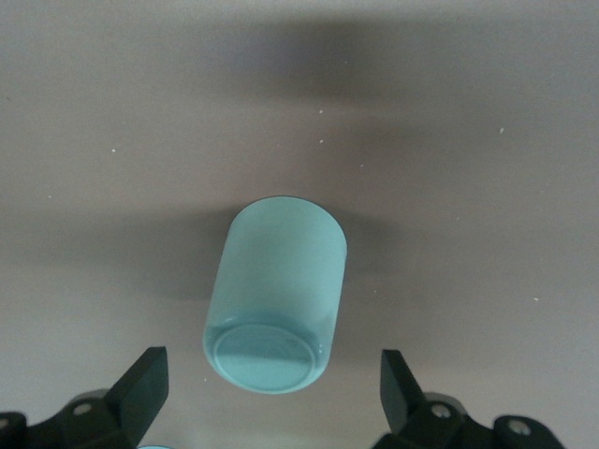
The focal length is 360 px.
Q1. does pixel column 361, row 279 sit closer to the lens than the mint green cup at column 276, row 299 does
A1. no

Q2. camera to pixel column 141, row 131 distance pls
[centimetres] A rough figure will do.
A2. 19 cm

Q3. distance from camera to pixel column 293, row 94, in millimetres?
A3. 177 mm

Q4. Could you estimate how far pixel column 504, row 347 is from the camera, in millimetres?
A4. 253 mm

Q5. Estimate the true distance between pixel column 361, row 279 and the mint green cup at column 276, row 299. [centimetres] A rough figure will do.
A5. 10 cm

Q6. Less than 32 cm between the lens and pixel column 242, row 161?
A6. yes

